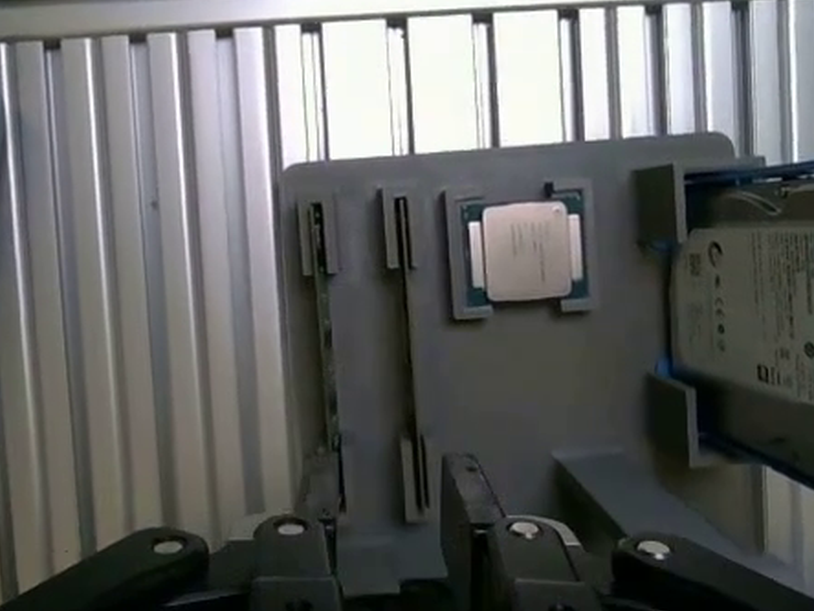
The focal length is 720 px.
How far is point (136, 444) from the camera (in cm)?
34.1
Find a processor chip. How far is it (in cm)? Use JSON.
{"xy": [528, 252], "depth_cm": 31.5}
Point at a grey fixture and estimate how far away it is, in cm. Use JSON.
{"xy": [514, 408], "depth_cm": 33.2}
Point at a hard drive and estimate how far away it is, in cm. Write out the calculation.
Position in the image: (781, 312)
Edge pixels: (793, 166), (793, 476)
Span in the image = 476 - 166 = 310 px
Physical span ~ 10.7 cm
Distance from the camera = focal length * physical span / span in the image = 720 * 10.7 / 310 = 24.9 cm
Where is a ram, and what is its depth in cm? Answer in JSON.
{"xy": [406, 351], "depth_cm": 32.8}
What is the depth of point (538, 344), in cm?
33.1
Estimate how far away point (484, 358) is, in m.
0.331
